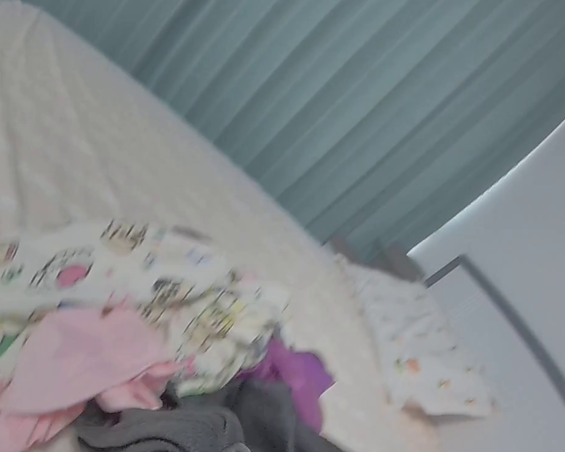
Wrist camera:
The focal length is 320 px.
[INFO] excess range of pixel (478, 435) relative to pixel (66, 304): 57.8 centimeters
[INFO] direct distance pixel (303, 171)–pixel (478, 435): 126.8 centimeters
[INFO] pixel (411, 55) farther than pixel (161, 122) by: 46.8 centimeters
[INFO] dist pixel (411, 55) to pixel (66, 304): 160.8 centimeters
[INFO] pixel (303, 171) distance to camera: 155.8 centimeters
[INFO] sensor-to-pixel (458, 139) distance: 153.8 centimeters
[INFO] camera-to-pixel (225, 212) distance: 76.1 centimeters
